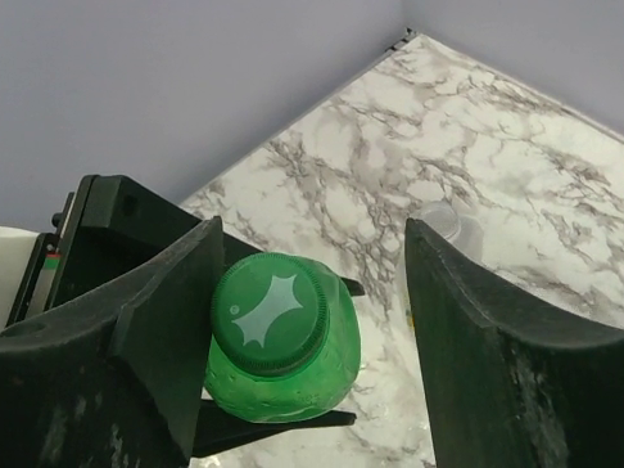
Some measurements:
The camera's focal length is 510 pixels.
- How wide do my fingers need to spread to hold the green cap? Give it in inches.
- 1.1 in
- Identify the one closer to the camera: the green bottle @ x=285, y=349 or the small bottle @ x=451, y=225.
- The green bottle
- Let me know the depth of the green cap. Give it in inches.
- 4.9 in
